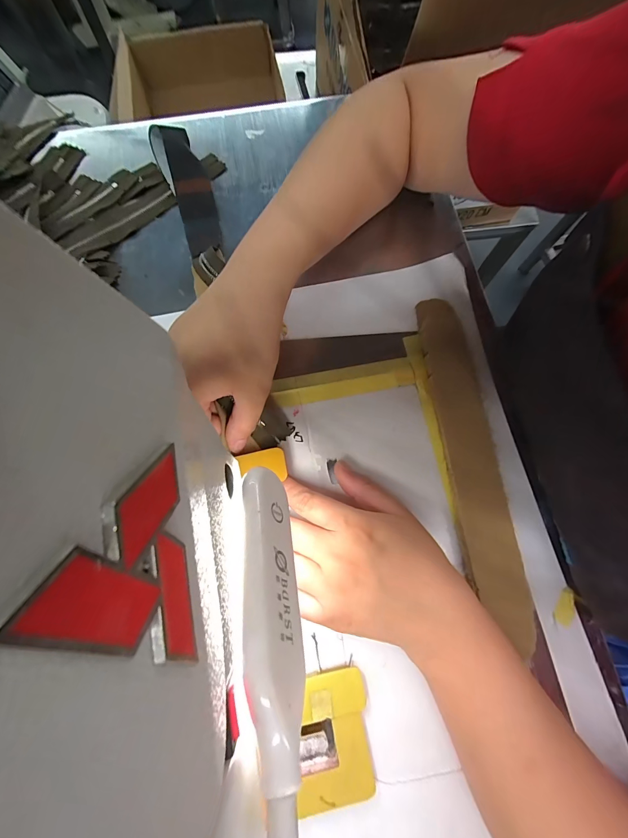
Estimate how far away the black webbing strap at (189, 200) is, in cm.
29.9
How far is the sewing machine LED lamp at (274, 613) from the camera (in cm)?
12.6
